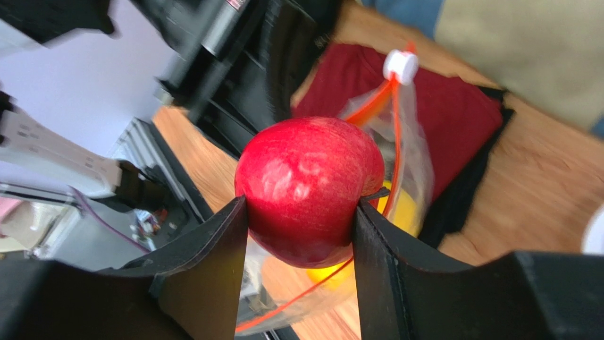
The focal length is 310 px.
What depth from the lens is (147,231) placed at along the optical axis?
664 mm

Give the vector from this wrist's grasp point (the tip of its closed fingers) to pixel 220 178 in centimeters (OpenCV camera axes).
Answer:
(-15.4, 0.2, 45.4)

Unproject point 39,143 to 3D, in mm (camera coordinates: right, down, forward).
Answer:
(-354, -35, 412)

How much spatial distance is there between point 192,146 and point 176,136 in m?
0.07

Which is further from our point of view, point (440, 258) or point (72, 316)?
point (440, 258)

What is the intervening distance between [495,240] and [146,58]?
81.3 centimetres

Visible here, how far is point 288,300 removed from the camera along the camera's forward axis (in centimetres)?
45.2

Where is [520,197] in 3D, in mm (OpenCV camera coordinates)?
(251, 32, 340)

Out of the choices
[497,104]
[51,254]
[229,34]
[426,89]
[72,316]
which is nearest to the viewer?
[72,316]

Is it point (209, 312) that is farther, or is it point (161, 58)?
point (161, 58)

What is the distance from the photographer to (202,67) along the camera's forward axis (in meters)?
0.20

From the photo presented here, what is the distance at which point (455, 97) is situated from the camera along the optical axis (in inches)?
14.33

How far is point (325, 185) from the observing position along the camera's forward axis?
0.13m

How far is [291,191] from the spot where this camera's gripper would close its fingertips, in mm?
22

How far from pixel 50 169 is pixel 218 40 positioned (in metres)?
0.41

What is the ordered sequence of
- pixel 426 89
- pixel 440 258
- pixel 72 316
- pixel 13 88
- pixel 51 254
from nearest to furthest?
pixel 72 316 → pixel 440 258 → pixel 426 89 → pixel 13 88 → pixel 51 254

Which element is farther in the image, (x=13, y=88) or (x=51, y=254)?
(x=51, y=254)

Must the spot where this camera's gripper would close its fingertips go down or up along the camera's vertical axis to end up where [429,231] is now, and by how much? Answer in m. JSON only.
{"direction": "down", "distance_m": 0.057}

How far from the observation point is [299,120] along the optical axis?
14.7cm

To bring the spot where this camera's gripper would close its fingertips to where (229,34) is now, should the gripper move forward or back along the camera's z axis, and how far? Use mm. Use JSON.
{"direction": "forward", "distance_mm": 27}

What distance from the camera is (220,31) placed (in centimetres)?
17.7

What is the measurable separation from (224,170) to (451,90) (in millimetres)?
420

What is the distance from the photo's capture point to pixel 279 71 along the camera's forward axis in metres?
0.20

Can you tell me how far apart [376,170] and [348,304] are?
316 millimetres

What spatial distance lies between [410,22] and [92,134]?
82.8 centimetres

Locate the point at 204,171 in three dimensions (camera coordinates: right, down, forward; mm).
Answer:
(-195, 5, 634)

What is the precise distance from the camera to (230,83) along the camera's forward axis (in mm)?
202
